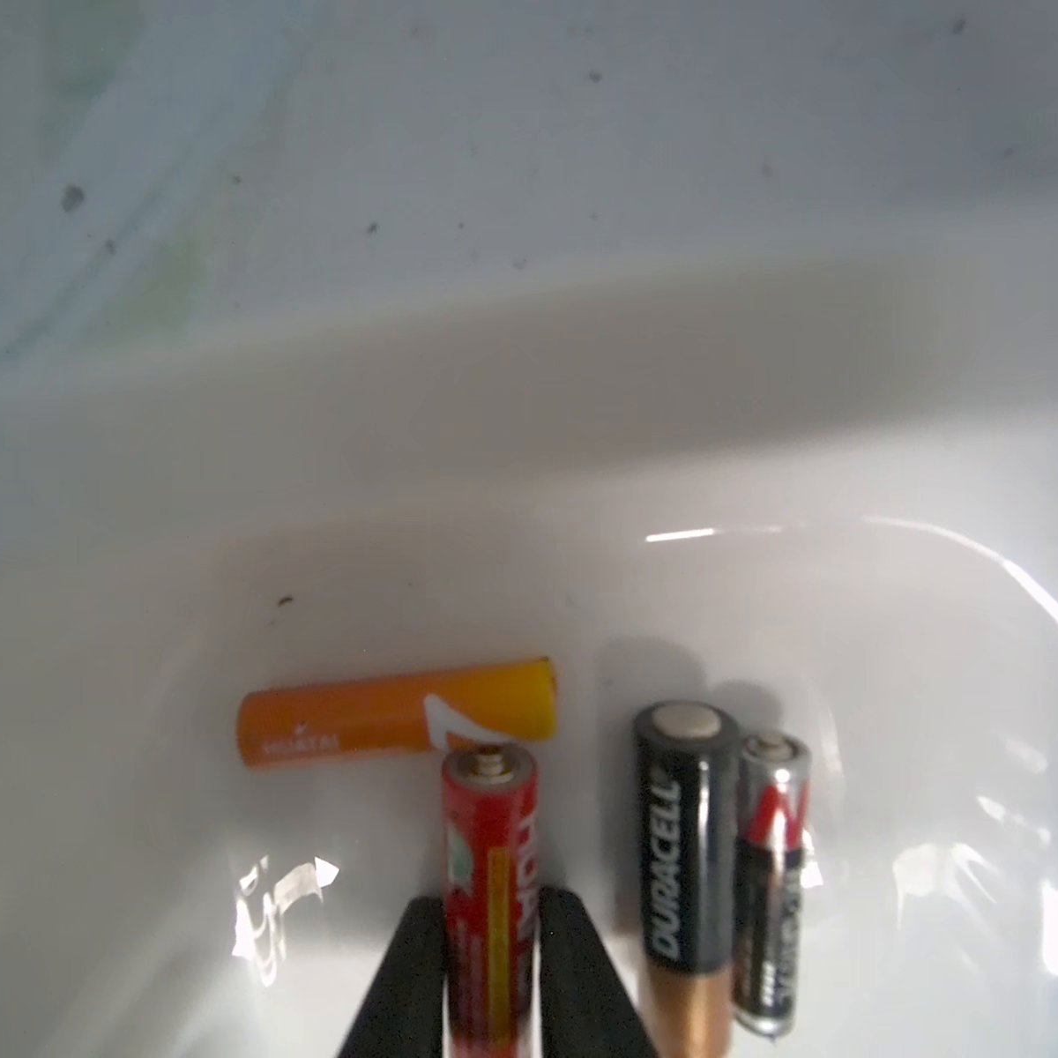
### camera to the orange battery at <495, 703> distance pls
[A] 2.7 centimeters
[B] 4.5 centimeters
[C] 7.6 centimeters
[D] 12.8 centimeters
[C] 7.6 centimeters

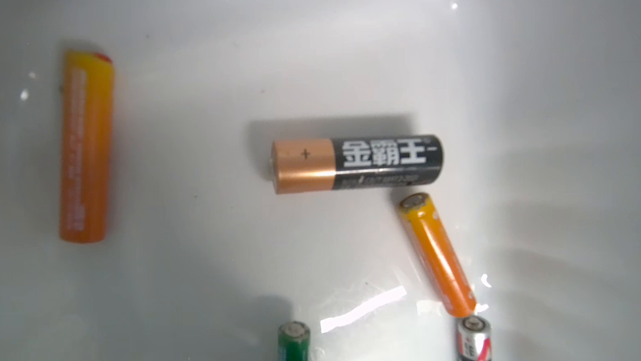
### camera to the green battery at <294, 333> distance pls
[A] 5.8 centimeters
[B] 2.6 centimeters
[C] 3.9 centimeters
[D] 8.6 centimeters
[D] 8.6 centimeters

